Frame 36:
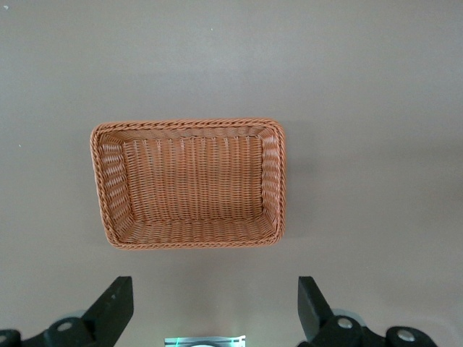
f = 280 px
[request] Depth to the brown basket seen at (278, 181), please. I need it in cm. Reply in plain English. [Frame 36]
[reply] 50.8 centimetres or so.
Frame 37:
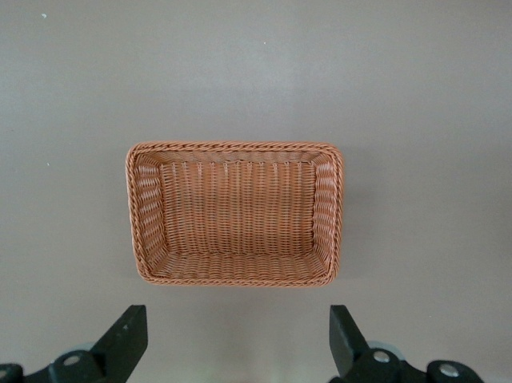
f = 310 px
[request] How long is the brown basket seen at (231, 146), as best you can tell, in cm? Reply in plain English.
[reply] Probably 33.9 centimetres.
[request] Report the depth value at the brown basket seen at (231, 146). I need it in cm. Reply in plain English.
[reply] About 47.6 centimetres from the camera.
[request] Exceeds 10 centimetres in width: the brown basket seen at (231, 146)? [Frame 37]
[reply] Yes.
